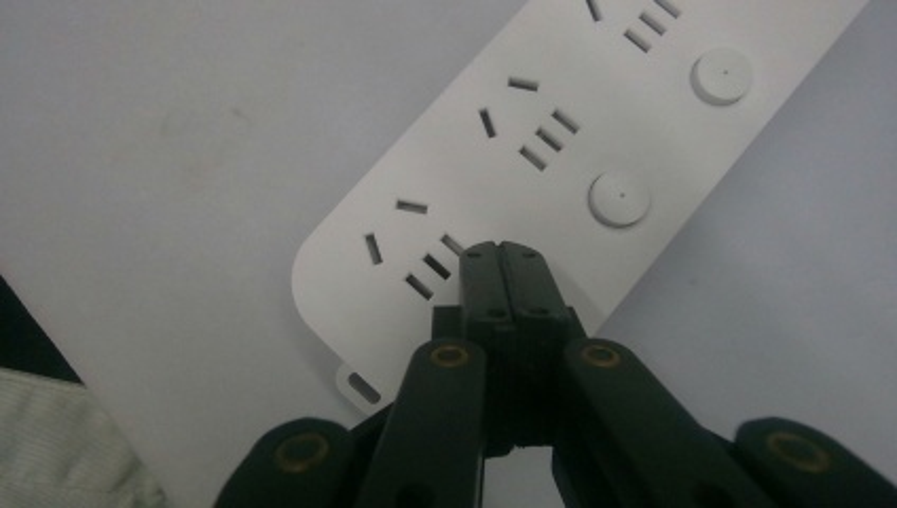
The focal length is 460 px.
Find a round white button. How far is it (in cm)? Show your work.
Position in the image: (618, 202)
Edges: (597, 179), (637, 219)
Span in the image = √((637 - 597)² + (219 - 179)²) = 57 px
Actual span ≈ 1.4 cm
Depth = focal length × actual span / span in the image = 460 × 1.4 / 57 = 11.3 cm
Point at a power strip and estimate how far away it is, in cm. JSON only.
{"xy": [551, 159], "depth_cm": 11.4}
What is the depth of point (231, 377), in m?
0.137
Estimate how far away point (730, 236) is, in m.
0.144
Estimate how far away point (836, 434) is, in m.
0.137
